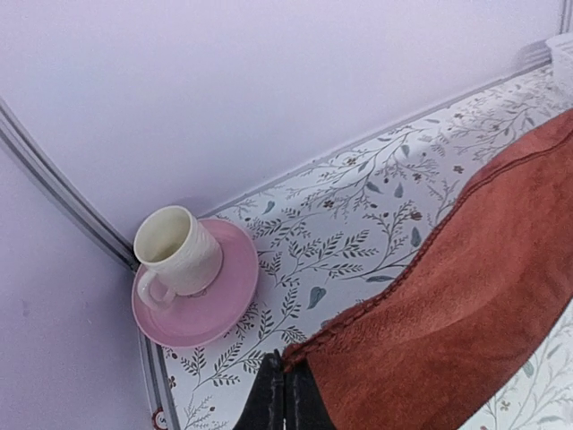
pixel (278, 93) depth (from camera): 41.7 centimetres
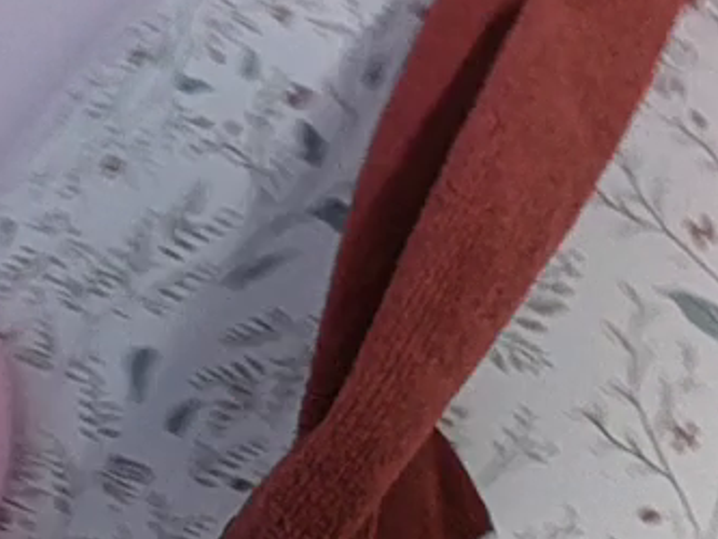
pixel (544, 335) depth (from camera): 28.4 centimetres
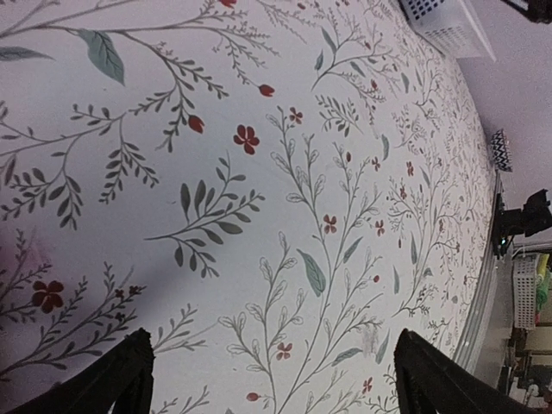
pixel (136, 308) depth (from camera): 11.4 centimetres
